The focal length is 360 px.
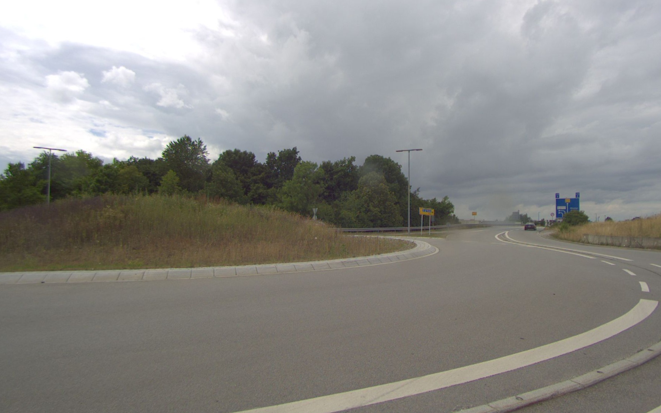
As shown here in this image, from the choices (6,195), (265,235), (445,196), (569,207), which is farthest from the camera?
(445,196)

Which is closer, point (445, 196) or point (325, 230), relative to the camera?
point (325, 230)

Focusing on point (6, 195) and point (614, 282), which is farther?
point (6, 195)

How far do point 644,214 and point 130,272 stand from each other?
127 feet

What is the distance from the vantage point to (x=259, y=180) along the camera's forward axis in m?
63.3

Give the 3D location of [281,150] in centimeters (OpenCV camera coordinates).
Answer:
(-884, -977, 6585)

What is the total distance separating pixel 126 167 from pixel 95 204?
144 ft

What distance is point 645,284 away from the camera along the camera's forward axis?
826cm

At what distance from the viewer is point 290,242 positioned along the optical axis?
1589cm

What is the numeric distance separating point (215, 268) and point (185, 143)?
5920 centimetres

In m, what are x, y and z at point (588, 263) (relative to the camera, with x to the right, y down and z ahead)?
(8.59, 1.81, 12.19)

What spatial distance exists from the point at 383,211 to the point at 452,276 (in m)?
43.3

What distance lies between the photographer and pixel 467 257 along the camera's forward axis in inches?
509

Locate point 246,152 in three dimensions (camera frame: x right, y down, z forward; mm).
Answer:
(-15069, -9263, 65475)

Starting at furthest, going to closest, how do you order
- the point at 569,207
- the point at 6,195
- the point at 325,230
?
the point at 569,207 → the point at 6,195 → the point at 325,230

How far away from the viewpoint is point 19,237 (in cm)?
1331

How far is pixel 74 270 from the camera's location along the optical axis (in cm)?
826

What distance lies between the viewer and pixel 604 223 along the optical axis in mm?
34882

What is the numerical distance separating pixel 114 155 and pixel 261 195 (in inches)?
1002

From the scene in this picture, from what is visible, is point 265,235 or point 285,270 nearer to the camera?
point 285,270

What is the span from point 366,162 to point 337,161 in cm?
771

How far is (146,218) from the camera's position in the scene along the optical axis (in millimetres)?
15997

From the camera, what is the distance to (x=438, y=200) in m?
69.0
